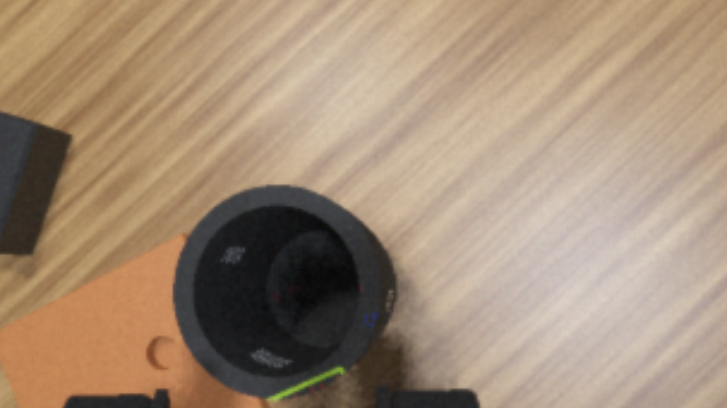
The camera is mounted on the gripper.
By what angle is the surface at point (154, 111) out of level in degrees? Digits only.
0
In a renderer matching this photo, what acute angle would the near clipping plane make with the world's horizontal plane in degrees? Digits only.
9
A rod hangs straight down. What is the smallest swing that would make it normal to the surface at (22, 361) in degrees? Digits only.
0
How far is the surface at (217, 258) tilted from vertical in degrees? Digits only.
1
